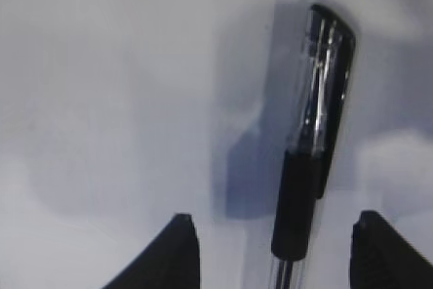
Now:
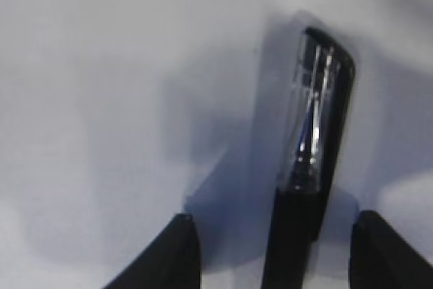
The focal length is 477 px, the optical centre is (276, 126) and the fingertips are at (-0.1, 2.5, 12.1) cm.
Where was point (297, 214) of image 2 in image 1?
[304, 171]
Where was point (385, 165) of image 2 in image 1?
[383, 128]
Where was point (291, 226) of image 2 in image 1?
[299, 181]
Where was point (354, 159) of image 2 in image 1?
[355, 123]
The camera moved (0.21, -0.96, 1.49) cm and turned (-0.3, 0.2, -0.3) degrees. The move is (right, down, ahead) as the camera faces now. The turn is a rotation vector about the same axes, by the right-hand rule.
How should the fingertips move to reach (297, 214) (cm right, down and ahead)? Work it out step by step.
In image 1: (304, 171)
Lens distortion: small
Without the rotation = (304, 171) rotated by (0.3, -0.2, 0.3) degrees = (302, 169)
Shift in y = 169 − 214 = -45 px
Pixels from centre = 169 − 126 = 43 px
Depth = (focal length × move down − pixels from centre × move ahead) / shift = (477 × (-0.96) − 43 × 1.49) / (-45) = (-457.92 − 64.07) / (-45) = -521.99 / (-45) = 11.6 cm
Right of the camera = (x − centre x) × depth / focal length = (297 − 276) × 11.6 / 477 = 0.5 cm
Down from the camera = (y − centre y) × depth / focal length = (214 − 126) × 11.6 / 477 = 2.1 cm
Offset = (right, down, depth) − fingertips = (0.5, 2.1, 11.6) − (-0.1, 2.5, 12.1) = (0.6, -0.4, -0.5) cm
Between the fingers? yes
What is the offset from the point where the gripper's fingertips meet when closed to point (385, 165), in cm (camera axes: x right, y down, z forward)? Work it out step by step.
In image 1: (383, 128)
Lens distortion: small
Without the rotation = (383, 128) rotated by (0.3, -0.2, 0.3) degrees = (381, 126)
Shift in y = 126 − 165 = -39 px
Pixels from centre = 126 − 126 = 0 px
Depth = (focal length × move down − pixels from centre × move ahead) / shift = (477 × (-0.96) − 0 × 1.49) / (-39) = (-457.92 − 0) / (-39) = -457.92 / (-39) = 11.7 cm
Right of the camera = (x − centre x) × depth / focal length = (385 − 276) × 11.7 / 477 = 2.7 cm
Down from the camera = (y − centre y) × depth / focal length = (165 − 126) × 11.7 / 477 = 1.0 cm
Offset = (right, down, depth) − fingertips = (2.7, 1.0, 11.7) − (-0.1, 2.5, 12.1) = (2.8, -1.5, -0.4) cm
Between the fingers? maybe
